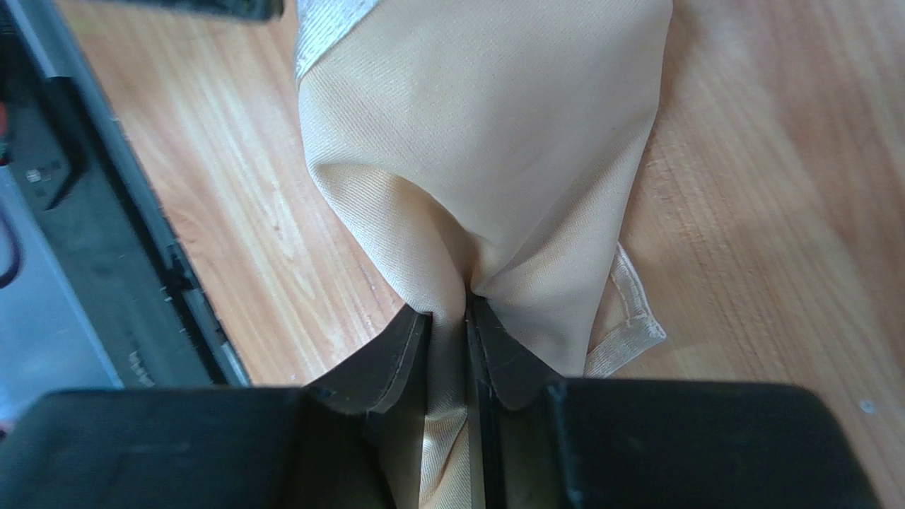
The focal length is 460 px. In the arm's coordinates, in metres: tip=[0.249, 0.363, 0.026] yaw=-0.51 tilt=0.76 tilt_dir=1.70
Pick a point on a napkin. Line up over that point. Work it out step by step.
Napkin: pixel (478, 159)
Spot straight below the gripper: (463, 292)
Gap right in the picture ≈ 0.026 m
Gap up in the picture ≈ 0.050 m
Picture right, in the arm's axes = (cos(yaw), sin(yaw)) = (cos(-0.51), sin(-0.51)) = (0.873, -0.488)
Picture up, in the arm's axes = (-sin(yaw), cos(yaw)) = (0.488, 0.873)
Move = gap right * picture right + gap up * picture up = 0.026 * (0.873, -0.488) + 0.050 * (0.488, 0.873) = (0.047, 0.031) m
Goal = tip + move = (0.249, 0.363) + (0.047, 0.031) = (0.296, 0.394) m
Distance to move = sqrt(0.047^2 + 0.031^2) = 0.056 m
Already lined up (within 0.02 m)? 0.056 >= 0.02, so no
